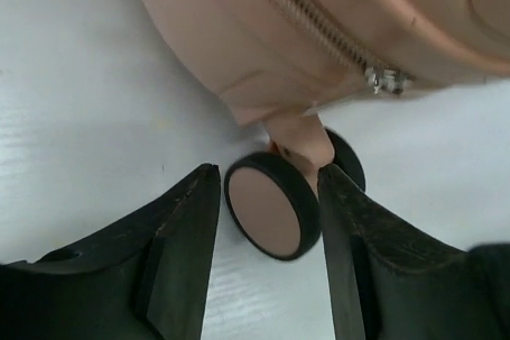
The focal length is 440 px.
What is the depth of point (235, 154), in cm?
23.4
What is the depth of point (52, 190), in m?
0.186
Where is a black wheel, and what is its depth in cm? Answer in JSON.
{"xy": [272, 203], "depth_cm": 19.3}
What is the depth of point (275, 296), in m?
0.232
